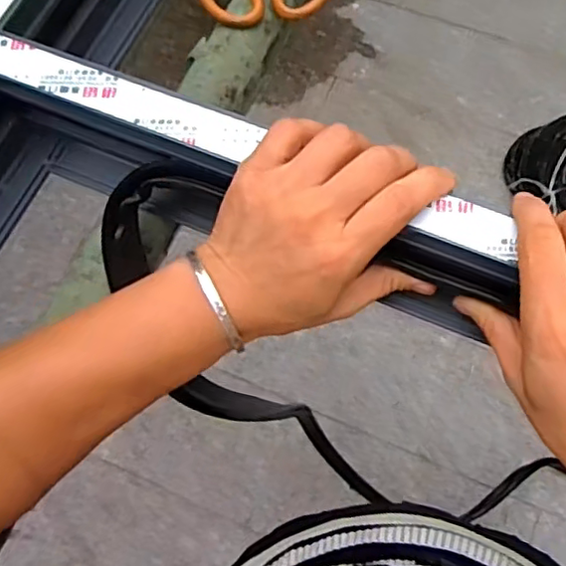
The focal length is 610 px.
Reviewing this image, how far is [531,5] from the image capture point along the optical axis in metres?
1.698

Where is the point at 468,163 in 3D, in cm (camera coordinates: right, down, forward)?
(51.1, -32.4, 160.0)

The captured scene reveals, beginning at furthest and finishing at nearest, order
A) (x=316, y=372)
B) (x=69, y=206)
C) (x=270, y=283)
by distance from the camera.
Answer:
(x=316, y=372)
(x=69, y=206)
(x=270, y=283)

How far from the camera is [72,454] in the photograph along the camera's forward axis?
0.325 meters

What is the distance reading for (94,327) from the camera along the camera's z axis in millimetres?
326

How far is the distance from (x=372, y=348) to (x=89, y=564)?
771 mm

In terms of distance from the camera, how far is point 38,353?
0.318 m

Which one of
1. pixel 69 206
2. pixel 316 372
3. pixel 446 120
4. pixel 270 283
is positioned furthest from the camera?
pixel 446 120

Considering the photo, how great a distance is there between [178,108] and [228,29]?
0.145 meters

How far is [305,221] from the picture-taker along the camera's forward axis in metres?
0.300

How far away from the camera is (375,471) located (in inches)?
53.58

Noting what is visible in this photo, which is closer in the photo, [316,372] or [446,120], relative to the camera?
[316,372]

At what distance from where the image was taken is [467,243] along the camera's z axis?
0.301 m

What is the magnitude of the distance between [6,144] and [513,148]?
1330 mm

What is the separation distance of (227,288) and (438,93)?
1502mm

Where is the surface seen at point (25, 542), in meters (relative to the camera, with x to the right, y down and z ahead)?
(-0.618, 0.641, 1.607)

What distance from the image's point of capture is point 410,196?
290mm

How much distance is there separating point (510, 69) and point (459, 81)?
15.2cm

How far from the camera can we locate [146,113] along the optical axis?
13.98 inches

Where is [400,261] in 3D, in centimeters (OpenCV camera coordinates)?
(6.7, -1.2, 33.2)

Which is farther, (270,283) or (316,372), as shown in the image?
(316,372)

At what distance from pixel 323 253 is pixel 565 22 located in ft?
5.793
